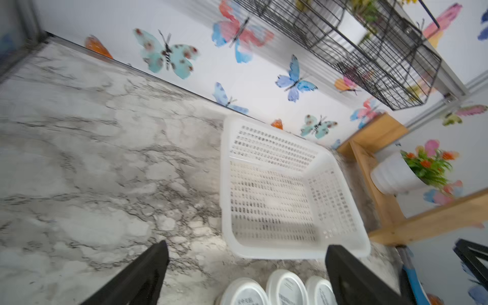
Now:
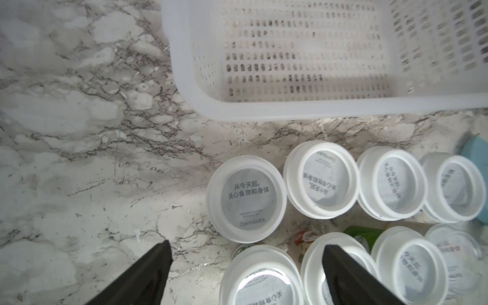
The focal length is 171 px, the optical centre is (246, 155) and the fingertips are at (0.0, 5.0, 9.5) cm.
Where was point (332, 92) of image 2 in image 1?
[286, 232]
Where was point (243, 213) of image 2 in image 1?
out of view
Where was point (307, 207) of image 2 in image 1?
out of view
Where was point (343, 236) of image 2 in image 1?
out of view
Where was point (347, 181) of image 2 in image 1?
[301, 301]
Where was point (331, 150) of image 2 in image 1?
[292, 277]
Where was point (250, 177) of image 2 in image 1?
[247, 295]
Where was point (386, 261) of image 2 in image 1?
out of view
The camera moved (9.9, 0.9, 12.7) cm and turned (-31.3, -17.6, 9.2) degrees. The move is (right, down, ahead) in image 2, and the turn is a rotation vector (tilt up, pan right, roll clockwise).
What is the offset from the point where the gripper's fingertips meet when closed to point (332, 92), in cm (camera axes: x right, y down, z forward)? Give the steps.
In image 1: (286, 232)
Lens distortion: small, but non-square pixels can throw off triangulation
Depth by eye ≈ 25.4 cm
Right of the camera ≈ 12.8 cm
Down from the camera ≈ -8.7 cm
From the fingertips = (right, down, depth) − fingertips = (12.8, -8.7, 25.4) − (0.0, 5.0, 9.5) = (12.8, -13.7, 15.9) cm
Between the fingers? no
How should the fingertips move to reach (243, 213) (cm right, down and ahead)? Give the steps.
In image 1: out of view, so can't triangulate
Depth by eye ≈ 15.4 cm
Right of the camera ≈ -0.2 cm
Down from the camera ≈ 4.9 cm
From the fingertips = (right, down, depth) − fingertips = (-0.2, 4.9, 15.4) − (0.0, 5.0, 9.5) = (-0.2, -0.1, 5.9) cm
Between the fingers? no
